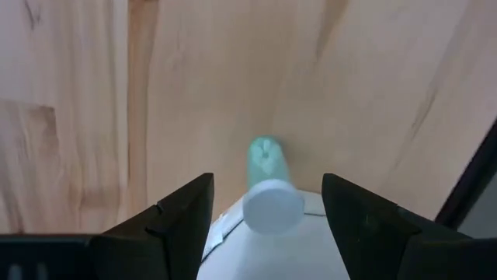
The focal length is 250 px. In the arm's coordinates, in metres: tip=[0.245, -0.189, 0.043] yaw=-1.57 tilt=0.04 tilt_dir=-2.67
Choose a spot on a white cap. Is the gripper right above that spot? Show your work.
White cap: pixel (273, 201)
Spot straight below the gripper: (263, 132)
Gap right in the picture ≈ 0.002 m
Gap up in the picture ≈ -0.014 m
Picture right, in the arm's axes = (cos(yaw), sin(yaw)) = (cos(-1.57), sin(-1.57)) = (0.001, -1.000)
Picture up, in the arm's axes = (-sin(yaw), cos(yaw)) = (1.000, 0.001)
Move = gap right × picture right + gap up × picture up = 0.002 × (0.001, -1.000) + (-0.014) × (1.000, 0.001) = (-0.014, -0.002) m
Goal = tip + move = (0.245, -0.189) + (-0.014, -0.002) = (0.231, -0.191) m
Length of the move = √((-0.014)² + (-0.002)²) = 0.014 m
Lined up (within 0.02 m)? 0.014 < 0.02, so yes
